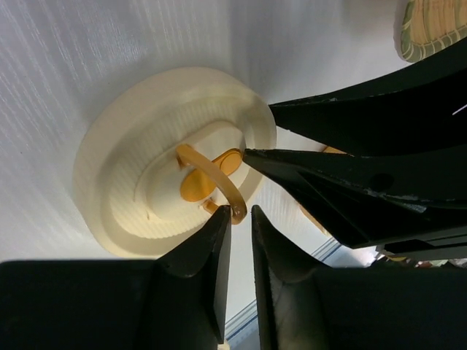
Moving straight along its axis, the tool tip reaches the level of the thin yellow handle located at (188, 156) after 1.3 centimetres.
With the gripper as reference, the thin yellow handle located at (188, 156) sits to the left.
